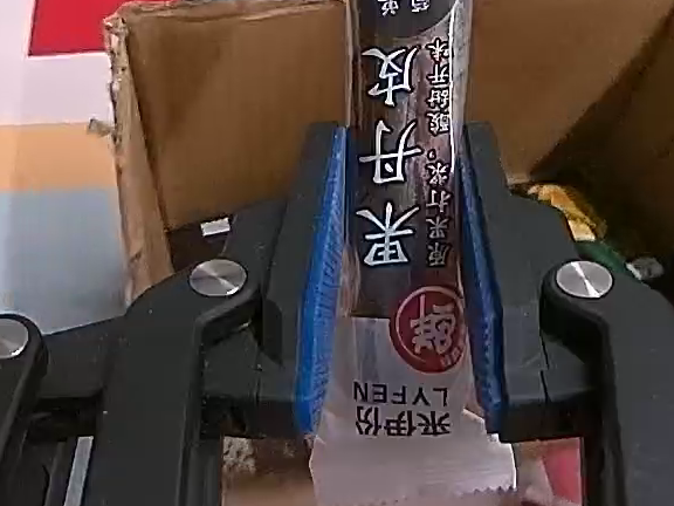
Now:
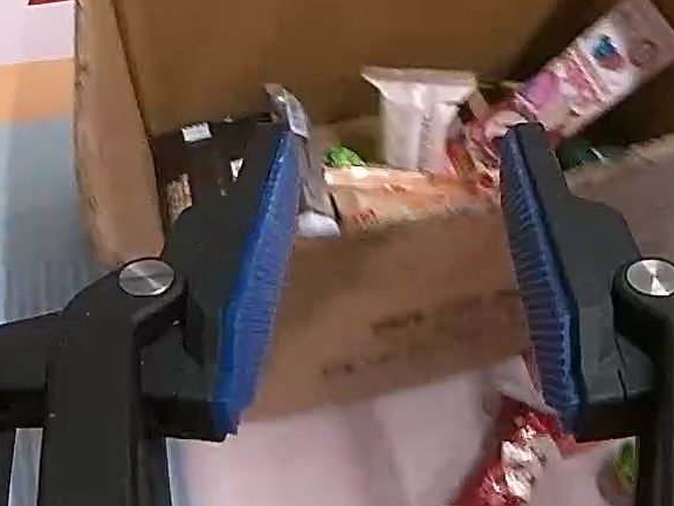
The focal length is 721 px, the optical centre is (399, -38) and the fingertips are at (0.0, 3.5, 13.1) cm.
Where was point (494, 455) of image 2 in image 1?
out of view
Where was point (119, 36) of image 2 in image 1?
[144, 138]
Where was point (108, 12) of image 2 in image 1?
[135, 120]
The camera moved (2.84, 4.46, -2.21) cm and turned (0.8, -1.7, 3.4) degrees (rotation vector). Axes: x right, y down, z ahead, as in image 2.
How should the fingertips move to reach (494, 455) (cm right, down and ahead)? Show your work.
Same point in image 1: out of view, so can't triangulate
Depth ≈ 22.0 cm
Right of the camera ≈ 3.5 cm
Down from the camera ≈ 18.3 cm
From the fingertips = (right, down, depth) - fingertips = (3.5, 18.3, 22.0) - (0.0, 3.5, 13.1) = (3.5, 14.8, 8.9) cm
Between the fingers? no
